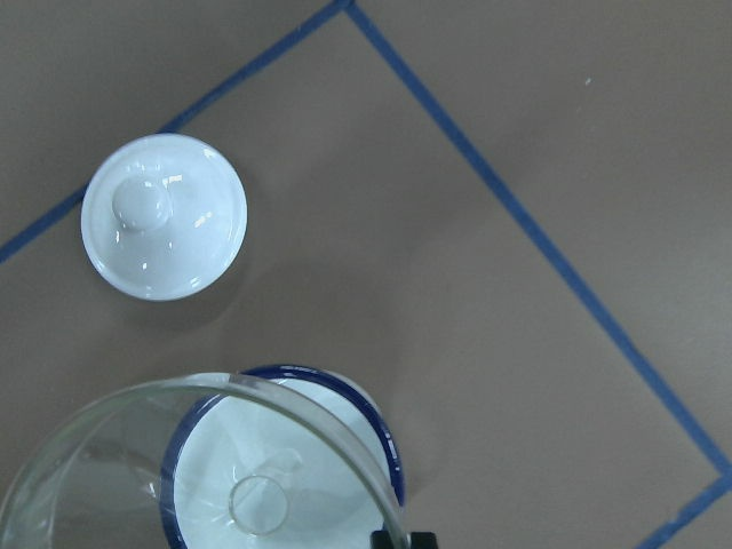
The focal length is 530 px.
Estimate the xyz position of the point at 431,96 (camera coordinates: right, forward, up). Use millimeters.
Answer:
(44, 356, 121)

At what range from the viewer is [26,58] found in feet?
1.205

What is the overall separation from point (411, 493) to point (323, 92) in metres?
0.265

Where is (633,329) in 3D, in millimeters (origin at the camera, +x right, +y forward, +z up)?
(167, 333, -33)

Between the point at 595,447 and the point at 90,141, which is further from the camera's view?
the point at 90,141

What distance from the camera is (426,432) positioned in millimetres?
329

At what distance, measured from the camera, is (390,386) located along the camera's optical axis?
0.333 metres

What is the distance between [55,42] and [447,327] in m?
0.333

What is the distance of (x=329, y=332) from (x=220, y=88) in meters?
0.181

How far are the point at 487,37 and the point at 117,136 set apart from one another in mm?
259

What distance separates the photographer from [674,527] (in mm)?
317

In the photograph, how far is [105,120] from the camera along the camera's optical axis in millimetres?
360

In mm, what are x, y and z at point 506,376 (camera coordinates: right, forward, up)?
(87, 331, -62)

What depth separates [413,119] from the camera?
0.354 m

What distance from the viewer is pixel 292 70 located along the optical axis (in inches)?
14.21

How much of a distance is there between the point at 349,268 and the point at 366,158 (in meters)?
0.074

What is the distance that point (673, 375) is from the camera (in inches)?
12.92

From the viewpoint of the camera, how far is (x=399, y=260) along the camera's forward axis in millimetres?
343

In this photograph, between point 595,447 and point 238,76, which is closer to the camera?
point 595,447

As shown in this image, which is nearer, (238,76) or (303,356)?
(303,356)

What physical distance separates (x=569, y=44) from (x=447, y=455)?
0.283m
